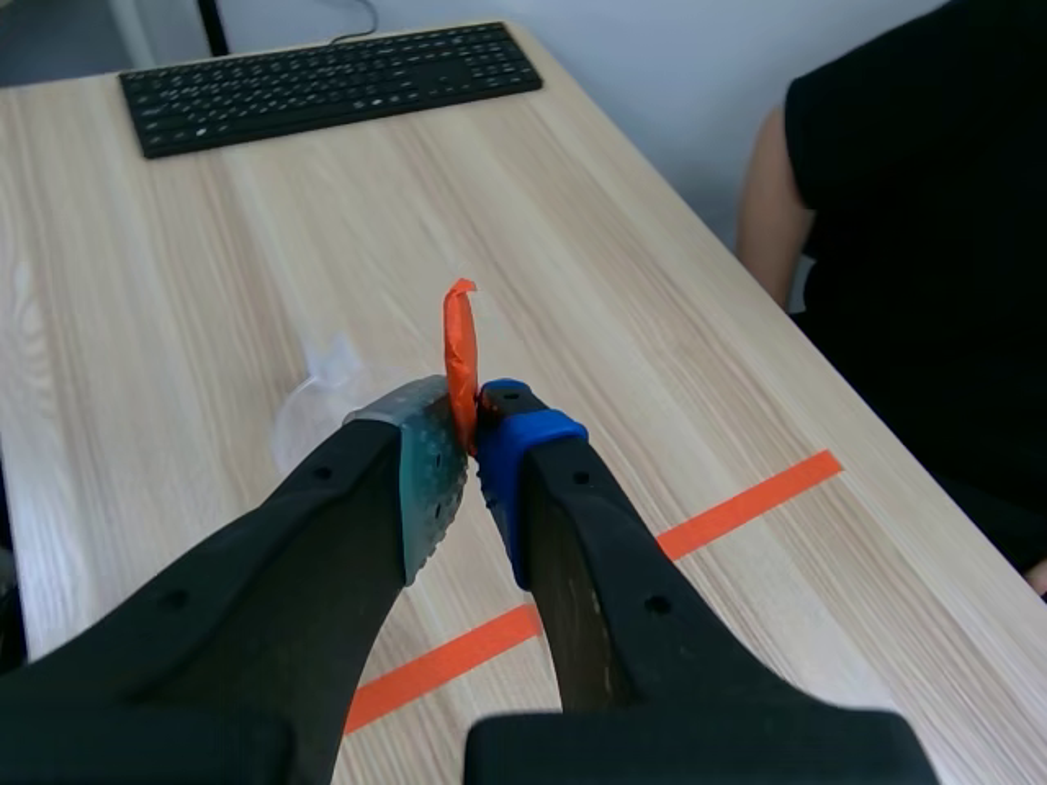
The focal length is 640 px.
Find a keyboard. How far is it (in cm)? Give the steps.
Position in the image: (223, 102)
Edge pixels: (131, 116), (525, 58)
Apparent size = sqrt((525 - 131)**2 + (116 - 58)**2) = 398 px
Actual size ~ 40.2 cm
Depth = focal length * actual size / apparent size = 640 * 40.2 / 398 = 64.6 cm
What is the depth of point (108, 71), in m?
0.941
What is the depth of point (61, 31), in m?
0.884
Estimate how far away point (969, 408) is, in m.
0.586
